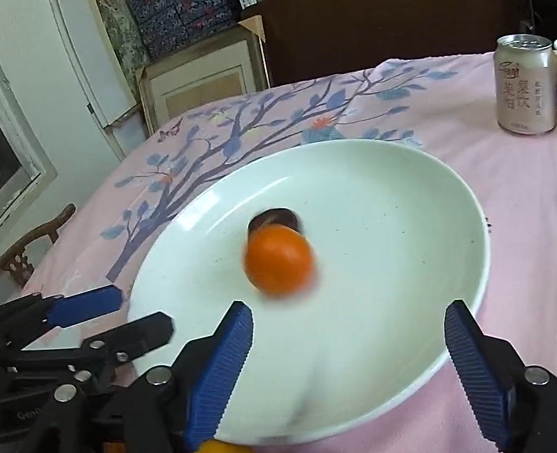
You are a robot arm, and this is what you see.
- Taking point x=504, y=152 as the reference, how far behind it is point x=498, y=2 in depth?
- Looks like 17 inches.
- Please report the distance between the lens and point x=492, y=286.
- 7 inches.
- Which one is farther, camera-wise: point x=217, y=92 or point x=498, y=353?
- Point x=217, y=92 is deeper.
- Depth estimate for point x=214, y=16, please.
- 46 inches or so.
